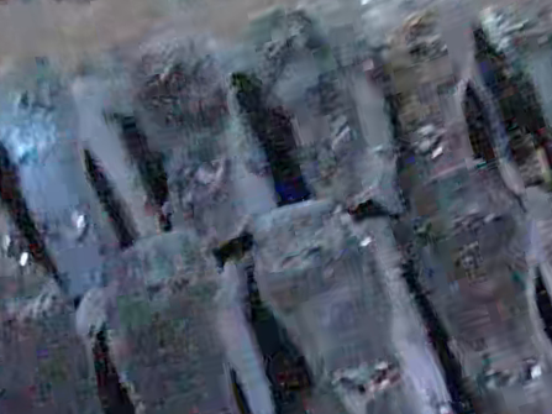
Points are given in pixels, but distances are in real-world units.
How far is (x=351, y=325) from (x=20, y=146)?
0.340 meters

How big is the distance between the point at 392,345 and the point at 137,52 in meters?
0.390

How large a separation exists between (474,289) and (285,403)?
17.0cm

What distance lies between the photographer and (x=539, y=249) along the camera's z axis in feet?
1.958

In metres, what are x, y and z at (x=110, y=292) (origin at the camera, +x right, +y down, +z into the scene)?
(-0.128, 0.066, 0.607)

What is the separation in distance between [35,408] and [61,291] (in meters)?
0.105

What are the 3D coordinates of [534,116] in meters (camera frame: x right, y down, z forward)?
(0.235, -0.082, 0.684)

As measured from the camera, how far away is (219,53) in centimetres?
75.5

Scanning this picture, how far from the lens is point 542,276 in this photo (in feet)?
1.906

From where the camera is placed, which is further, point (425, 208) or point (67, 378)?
point (425, 208)

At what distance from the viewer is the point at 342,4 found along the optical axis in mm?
913

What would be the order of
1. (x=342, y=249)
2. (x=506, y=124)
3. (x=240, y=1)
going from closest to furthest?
1. (x=342, y=249)
2. (x=506, y=124)
3. (x=240, y=1)

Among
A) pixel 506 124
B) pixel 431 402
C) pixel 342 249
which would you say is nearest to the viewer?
pixel 431 402

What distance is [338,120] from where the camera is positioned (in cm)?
72.3

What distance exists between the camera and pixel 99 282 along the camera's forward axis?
0.617 m

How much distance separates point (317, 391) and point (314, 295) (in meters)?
0.076

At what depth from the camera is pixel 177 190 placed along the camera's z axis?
0.676 meters

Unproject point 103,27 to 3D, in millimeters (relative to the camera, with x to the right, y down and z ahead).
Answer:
(-194, -202, 877)

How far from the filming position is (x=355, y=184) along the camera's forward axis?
0.675 metres

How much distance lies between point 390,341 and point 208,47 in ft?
1.159

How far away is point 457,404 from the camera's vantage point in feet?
1.768

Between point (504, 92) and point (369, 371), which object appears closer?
point (369, 371)

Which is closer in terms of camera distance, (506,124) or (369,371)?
(369,371)
